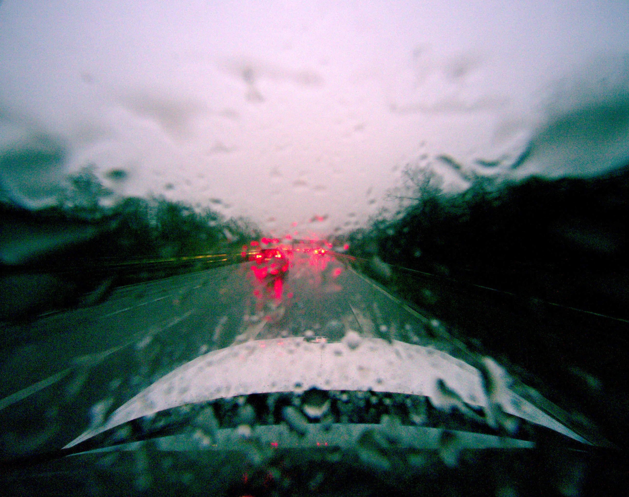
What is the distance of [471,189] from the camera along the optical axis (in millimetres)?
16143

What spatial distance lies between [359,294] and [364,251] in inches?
1726

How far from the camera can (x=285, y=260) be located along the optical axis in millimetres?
14866

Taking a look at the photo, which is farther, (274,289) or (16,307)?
(274,289)

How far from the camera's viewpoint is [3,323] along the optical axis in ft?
16.8

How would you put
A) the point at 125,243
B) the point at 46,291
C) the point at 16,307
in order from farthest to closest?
the point at 125,243 > the point at 46,291 > the point at 16,307

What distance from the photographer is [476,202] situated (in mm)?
16093

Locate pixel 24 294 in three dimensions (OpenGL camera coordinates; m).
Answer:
(-9.36, -1.50, -7.48)

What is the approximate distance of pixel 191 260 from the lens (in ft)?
60.4

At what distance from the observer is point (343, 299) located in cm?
692

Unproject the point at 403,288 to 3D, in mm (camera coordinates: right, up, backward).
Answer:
(3018, -1455, -8418)

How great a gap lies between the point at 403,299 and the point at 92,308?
8.61 m

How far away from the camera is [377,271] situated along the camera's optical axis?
44.9 ft

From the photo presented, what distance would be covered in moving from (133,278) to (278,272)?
735 centimetres

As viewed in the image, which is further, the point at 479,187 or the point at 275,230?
the point at 275,230

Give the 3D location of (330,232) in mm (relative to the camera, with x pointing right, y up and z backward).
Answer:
(3216, 3927, -63798)

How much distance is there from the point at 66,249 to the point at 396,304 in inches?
1655

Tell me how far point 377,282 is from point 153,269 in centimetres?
1393

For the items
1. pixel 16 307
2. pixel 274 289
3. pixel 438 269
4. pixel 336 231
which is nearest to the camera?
pixel 16 307

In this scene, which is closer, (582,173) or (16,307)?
(16,307)

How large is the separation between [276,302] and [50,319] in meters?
5.07

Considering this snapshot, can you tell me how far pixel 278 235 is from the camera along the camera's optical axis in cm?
6391

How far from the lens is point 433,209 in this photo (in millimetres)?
19196
